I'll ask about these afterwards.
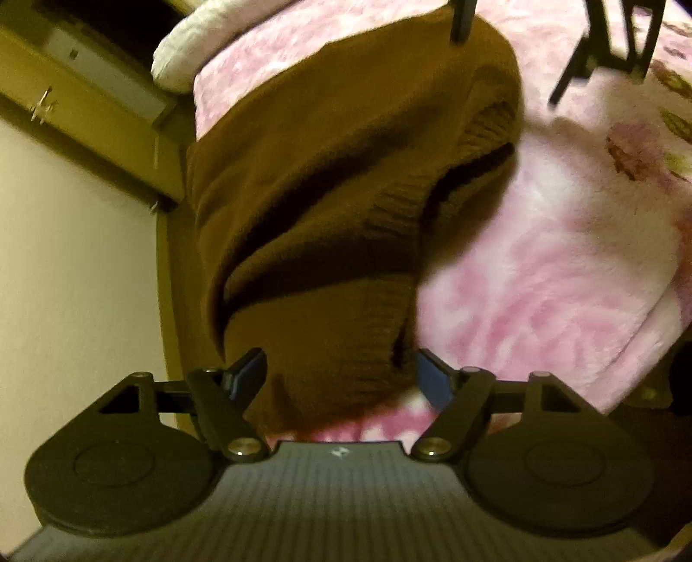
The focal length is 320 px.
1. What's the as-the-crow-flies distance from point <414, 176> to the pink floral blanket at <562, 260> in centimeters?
9.0 centimeters
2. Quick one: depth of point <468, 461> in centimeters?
5.3 centimeters
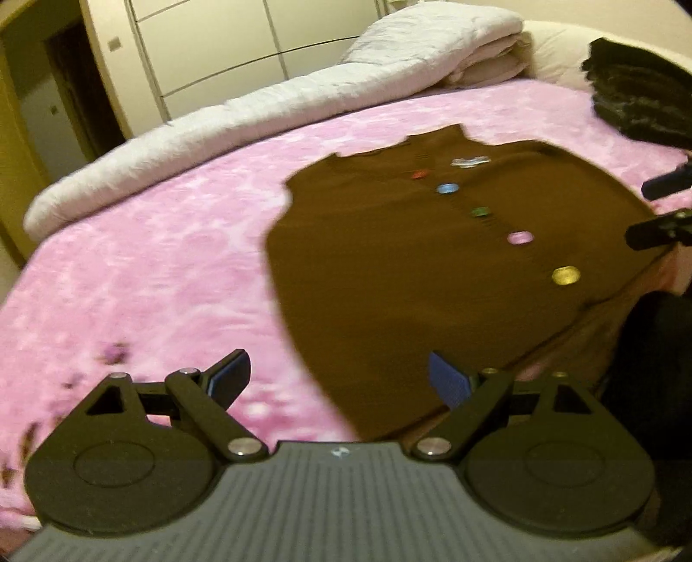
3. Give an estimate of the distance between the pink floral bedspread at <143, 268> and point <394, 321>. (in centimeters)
40.4 centimeters
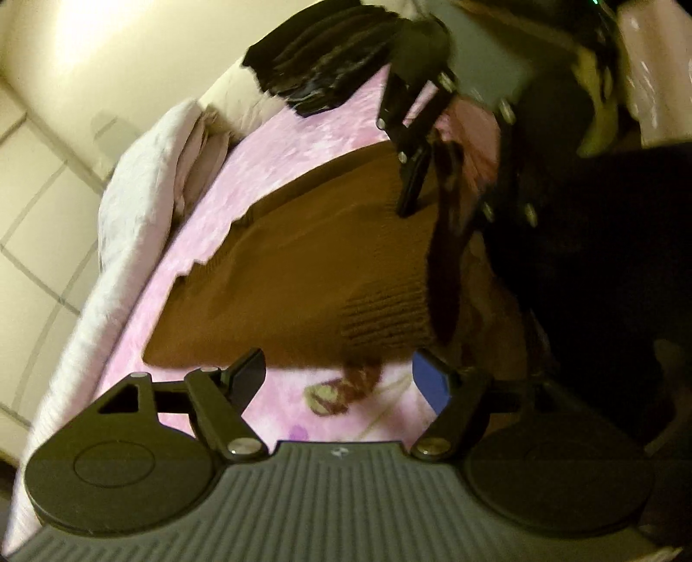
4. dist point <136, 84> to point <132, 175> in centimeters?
72.3 centimeters
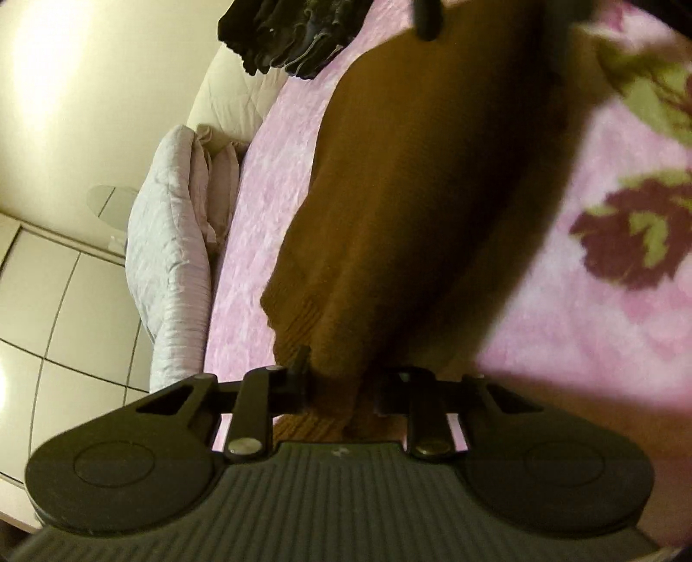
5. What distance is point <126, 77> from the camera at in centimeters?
93.8 centimeters
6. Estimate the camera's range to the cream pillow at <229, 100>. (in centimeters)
94.2 centimeters
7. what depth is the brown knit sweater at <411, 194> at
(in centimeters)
10.9 centimeters
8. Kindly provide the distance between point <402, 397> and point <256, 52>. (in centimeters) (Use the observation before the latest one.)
72.8 centimeters
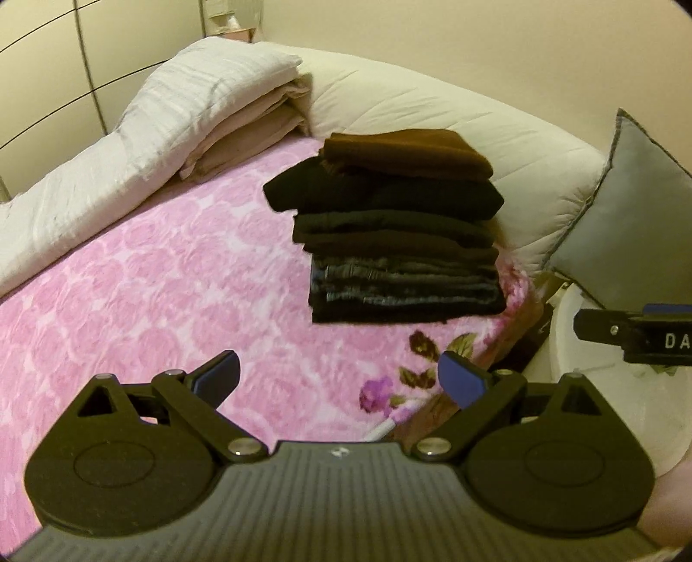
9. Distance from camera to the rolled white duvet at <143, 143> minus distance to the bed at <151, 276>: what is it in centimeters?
17.5 centimeters
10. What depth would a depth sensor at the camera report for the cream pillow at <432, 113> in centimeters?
71.5 centimeters
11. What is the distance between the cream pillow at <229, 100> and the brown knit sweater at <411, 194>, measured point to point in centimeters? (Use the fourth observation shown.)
109.3 centimeters
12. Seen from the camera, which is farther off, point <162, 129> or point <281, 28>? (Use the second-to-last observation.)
point <162, 129>
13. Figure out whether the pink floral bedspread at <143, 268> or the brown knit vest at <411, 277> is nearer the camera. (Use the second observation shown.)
the brown knit vest
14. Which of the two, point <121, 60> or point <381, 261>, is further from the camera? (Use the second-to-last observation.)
point <121, 60>
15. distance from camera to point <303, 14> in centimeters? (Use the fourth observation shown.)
42.1 centimeters
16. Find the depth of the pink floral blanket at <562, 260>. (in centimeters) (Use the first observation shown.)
13.5 centimeters
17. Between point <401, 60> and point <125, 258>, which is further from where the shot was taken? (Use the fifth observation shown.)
point <401, 60>
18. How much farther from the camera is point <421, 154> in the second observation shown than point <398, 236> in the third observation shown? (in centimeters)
28.9 centimeters
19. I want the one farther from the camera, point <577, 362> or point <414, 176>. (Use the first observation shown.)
point <414, 176>
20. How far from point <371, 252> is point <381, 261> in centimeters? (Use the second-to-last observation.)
0.5 centimeters
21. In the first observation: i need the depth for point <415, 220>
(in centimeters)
15.3 centimeters
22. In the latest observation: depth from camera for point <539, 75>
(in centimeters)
56.8 centimeters
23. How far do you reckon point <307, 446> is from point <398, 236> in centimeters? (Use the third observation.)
18.6 centimeters
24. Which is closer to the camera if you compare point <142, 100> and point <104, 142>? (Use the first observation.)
point <104, 142>
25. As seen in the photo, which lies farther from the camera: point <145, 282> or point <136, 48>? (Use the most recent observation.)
point <136, 48>
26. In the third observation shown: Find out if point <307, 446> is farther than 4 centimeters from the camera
yes
